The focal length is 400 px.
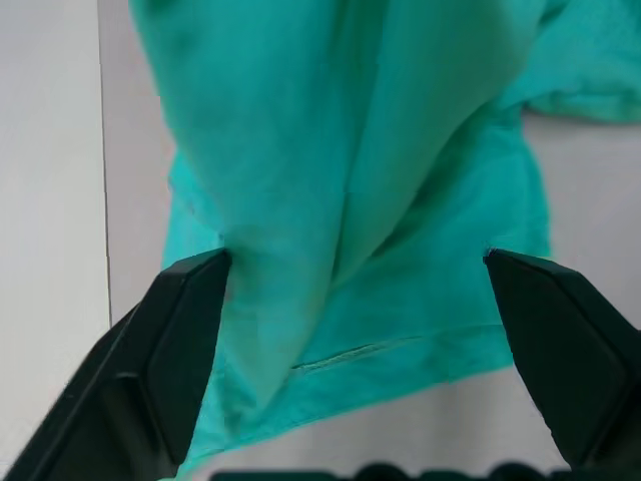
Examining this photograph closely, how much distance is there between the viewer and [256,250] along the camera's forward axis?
3.89 inches

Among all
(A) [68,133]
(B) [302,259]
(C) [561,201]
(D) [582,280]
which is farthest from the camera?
(A) [68,133]

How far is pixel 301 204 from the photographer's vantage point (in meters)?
0.093

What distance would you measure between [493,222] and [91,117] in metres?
0.282

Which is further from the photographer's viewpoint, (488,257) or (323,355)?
(323,355)

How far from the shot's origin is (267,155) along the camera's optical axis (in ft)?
0.278

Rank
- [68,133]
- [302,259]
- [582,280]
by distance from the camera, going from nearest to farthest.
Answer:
[582,280] → [302,259] → [68,133]

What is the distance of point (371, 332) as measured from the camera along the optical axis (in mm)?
173

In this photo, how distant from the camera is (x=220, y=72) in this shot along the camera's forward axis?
7.5 cm

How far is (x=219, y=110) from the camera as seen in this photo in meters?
0.078

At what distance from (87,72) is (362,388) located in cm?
30.9

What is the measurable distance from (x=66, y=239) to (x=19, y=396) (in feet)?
0.326

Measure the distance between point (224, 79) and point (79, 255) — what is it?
23.1 centimetres

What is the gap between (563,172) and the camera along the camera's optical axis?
167mm

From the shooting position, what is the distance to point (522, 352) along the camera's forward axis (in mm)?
90

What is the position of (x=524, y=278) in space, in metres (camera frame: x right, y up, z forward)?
(0.046, -0.009, 0.089)

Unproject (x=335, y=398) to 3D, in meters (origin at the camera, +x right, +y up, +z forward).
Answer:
(0.008, -0.069, 0.172)

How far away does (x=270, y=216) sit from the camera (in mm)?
93

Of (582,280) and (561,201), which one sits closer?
(582,280)

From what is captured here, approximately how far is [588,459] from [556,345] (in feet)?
0.065

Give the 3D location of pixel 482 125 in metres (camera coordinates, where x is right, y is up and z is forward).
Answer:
(0.071, 0.049, 0.170)

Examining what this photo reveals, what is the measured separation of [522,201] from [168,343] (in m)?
0.149

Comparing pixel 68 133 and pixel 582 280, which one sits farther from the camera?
pixel 68 133
